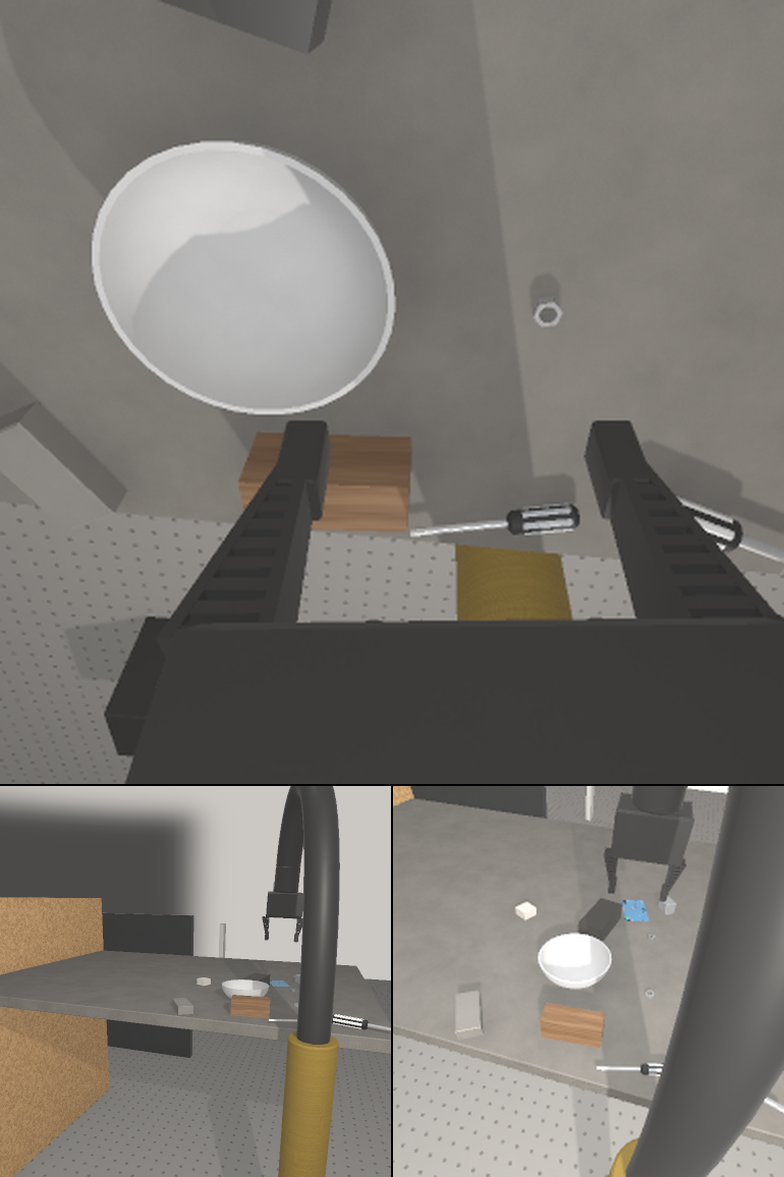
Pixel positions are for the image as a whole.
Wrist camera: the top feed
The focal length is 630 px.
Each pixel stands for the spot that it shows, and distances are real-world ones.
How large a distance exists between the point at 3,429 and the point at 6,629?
1.89 meters

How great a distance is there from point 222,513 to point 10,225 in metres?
0.20

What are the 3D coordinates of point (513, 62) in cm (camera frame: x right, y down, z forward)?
(4.9, -13.3, 25.3)

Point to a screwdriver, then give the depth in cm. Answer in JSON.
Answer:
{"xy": [519, 520], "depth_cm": 38.6}

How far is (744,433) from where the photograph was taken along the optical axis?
0.35 metres

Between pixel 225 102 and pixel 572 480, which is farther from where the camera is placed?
pixel 572 480

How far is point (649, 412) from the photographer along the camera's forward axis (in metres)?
0.35

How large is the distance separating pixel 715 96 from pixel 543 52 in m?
0.07

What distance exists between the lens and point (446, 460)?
0.38 m

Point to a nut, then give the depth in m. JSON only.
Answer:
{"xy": [543, 304], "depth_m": 0.307}

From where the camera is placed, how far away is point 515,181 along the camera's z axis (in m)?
0.28

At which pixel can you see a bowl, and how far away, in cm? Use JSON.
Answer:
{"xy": [244, 277], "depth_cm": 31.3}

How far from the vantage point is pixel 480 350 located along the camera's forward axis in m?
0.33

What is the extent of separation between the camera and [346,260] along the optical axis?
0.30m

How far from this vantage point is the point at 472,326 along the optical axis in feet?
1.06

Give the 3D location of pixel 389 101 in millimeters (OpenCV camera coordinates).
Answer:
(-1, -122, 265)

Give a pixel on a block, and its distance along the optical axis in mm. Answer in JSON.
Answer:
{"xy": [351, 482], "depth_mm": 339}

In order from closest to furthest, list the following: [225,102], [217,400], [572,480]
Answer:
1. [225,102]
2. [217,400]
3. [572,480]

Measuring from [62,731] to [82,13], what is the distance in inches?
100.52

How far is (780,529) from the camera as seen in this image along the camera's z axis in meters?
0.39
